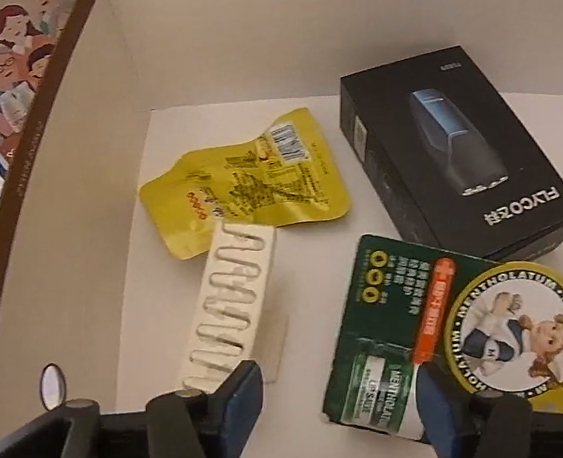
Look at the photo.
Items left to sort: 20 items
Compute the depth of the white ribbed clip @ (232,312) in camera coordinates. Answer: Roughly 20.4 centimetres.
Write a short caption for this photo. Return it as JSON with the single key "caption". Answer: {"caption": "Packaged goods and a cream-coloured ridged object on a white surface, seen from above a gripper"}
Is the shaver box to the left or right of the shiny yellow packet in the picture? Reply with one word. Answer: Right
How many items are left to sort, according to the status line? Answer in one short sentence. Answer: There are 20 items left to sort.
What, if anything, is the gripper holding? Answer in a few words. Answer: Nothing, it looks empty
